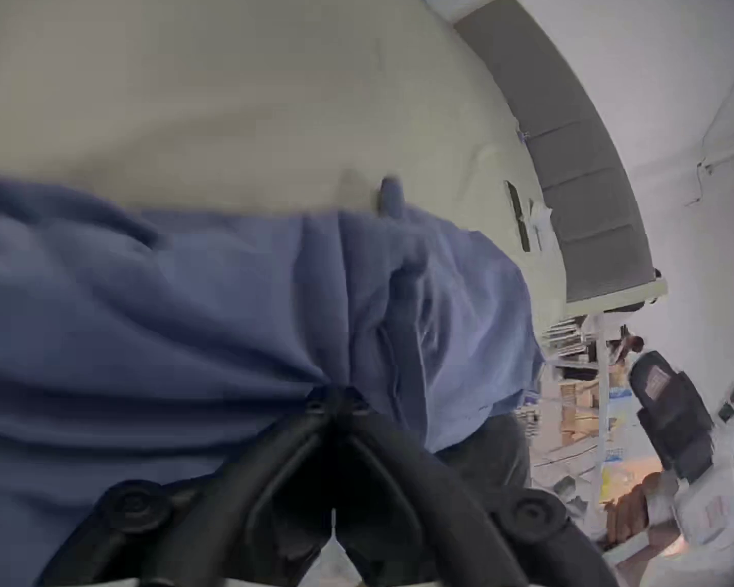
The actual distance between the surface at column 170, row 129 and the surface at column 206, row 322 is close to 9 cm.
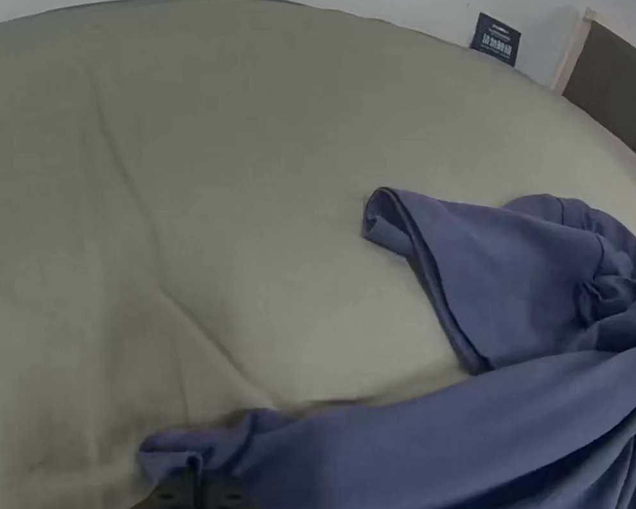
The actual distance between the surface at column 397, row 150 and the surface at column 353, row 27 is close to 50 cm.
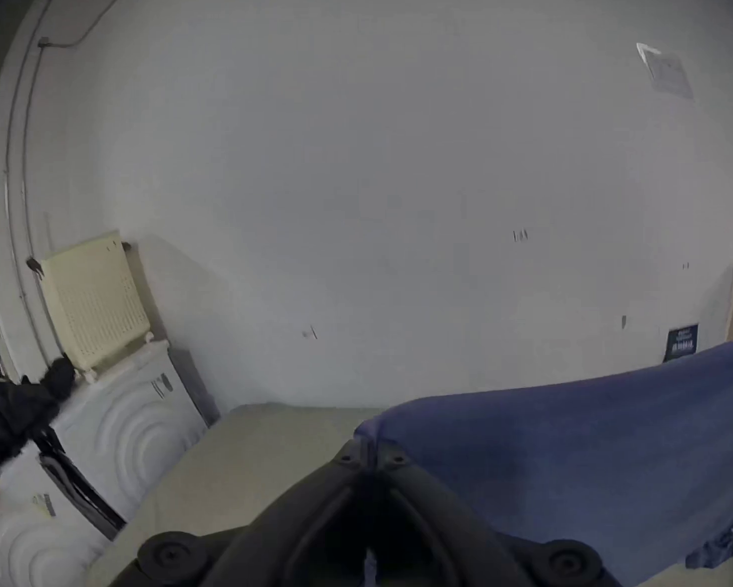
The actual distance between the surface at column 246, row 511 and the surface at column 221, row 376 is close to 66 cm.
